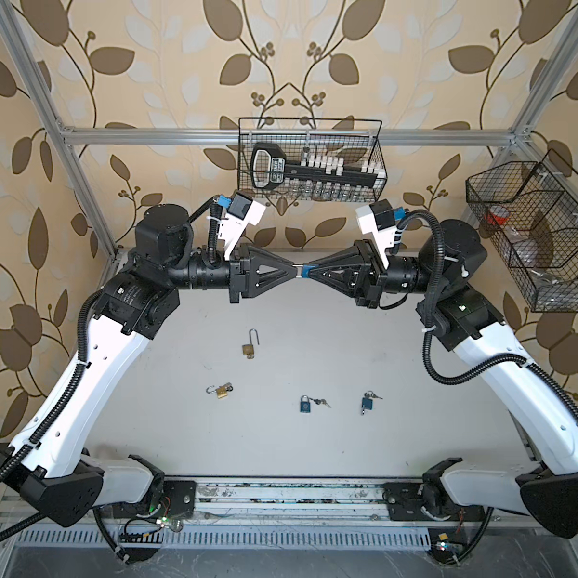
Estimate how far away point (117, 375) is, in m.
0.435
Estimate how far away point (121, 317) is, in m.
0.430
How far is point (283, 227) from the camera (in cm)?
120.3
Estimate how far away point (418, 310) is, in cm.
52.8
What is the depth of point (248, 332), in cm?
102.1
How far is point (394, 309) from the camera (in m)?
0.608
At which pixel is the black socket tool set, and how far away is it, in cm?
(321, 180), 87.4 cm
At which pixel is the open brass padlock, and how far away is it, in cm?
(248, 350), 98.2 cm
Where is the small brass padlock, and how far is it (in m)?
(221, 392), 0.904 m
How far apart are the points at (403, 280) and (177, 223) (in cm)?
33.2
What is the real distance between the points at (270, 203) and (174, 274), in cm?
69.8
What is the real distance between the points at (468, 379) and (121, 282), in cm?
46.5
